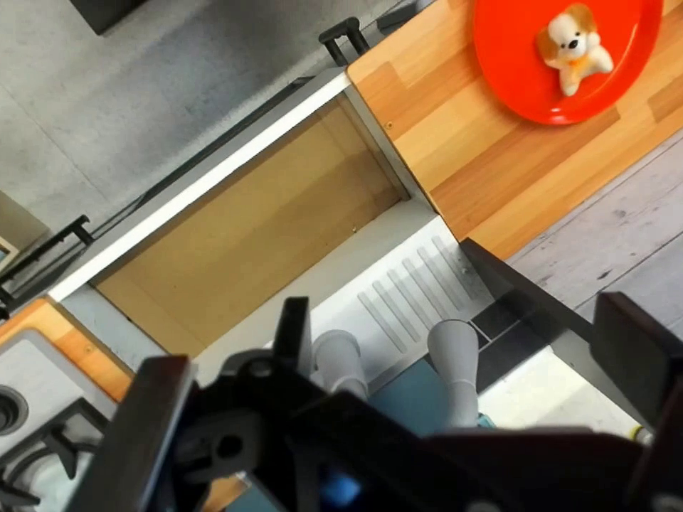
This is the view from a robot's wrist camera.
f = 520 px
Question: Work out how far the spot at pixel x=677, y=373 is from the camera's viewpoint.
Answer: Maybe 12.0 centimetres.

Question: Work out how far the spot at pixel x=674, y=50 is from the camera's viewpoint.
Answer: Maybe 48.2 centimetres.

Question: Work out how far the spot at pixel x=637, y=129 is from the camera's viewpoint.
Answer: Maybe 50.3 centimetres.

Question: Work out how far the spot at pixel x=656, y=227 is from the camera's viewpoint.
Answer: Maybe 43.0 centimetres.

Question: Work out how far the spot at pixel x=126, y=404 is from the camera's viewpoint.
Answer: Maybe 10.1 centimetres.

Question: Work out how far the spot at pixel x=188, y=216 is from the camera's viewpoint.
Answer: Maybe 54.9 centimetres.

